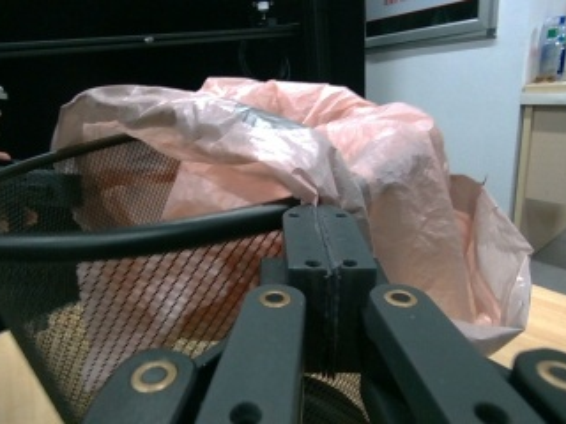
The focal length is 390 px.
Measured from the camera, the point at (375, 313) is 0.07m away.
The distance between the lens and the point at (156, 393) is 0.05m.
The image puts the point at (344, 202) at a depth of 0.15m.
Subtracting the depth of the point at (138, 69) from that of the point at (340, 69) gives 0.29m.
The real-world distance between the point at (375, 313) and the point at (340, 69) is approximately 1.69m.
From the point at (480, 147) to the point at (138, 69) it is 1.32m.
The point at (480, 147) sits 1.52m from the camera.
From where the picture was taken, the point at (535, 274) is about 1.53m away.
